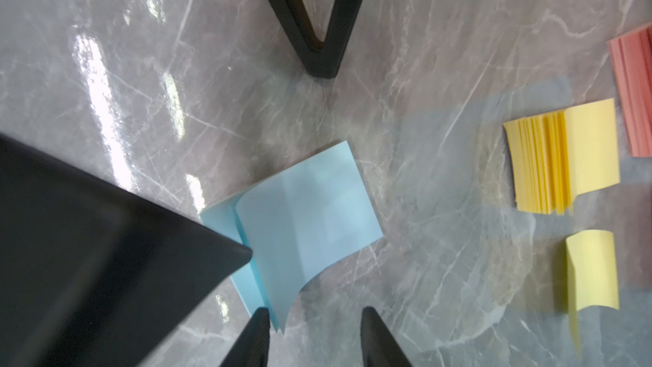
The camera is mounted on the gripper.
The gripper's vertical error to the creased yellow page @ <590, 120>, expressed in its own frame, is 5.0 centimeters up.
The sideways and vertical offset from the gripper's axis to the blue page @ <307, 218> is 0.5 centimeters to the left and 1.7 centimeters up.
The depth of the blue page @ <307, 218> is 12.4 centimeters.
The lateral offset of the creased yellow page @ <590, 120> from the gripper fingertips is 17.0 centimeters to the right.
